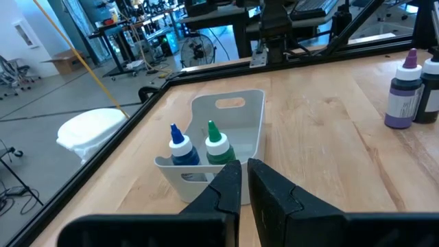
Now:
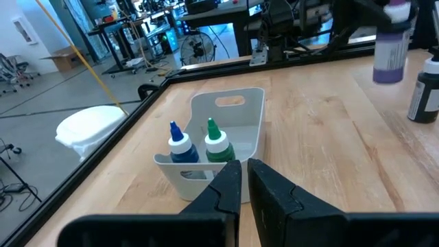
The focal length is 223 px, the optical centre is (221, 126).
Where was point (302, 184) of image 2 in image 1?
[302, 185]
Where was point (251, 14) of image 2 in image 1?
[251, 15]
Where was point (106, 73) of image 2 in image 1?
[107, 76]
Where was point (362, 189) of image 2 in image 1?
[363, 190]
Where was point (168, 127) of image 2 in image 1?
[169, 130]
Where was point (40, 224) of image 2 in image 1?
[41, 227]
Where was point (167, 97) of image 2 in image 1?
[167, 99]
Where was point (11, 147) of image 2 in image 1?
[12, 150]
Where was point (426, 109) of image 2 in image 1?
[426, 109]
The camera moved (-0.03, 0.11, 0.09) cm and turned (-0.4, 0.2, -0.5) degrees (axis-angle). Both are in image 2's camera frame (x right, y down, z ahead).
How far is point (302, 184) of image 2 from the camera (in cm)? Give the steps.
Same point in image 1: (302, 185)
Lens distortion: small
Corrected for the turn = (302, 185) rotated by (0.4, -0.2, 0.5) degrees = (300, 184)
Disparity in x = 300 - 302 = -2 px, too small to triangulate
Estimated depth ≈ 31.0 cm
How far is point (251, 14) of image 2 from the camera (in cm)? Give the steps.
Same point in image 1: (251, 15)
Lens distortion: small
Corrected for the turn = (251, 15) rotated by (0.4, -0.2, 0.5) degrees = (251, 13)
Disparity in y = 13 - 14 = -1 px, too small to triangulate
Estimated depth ≈ 111.6 cm
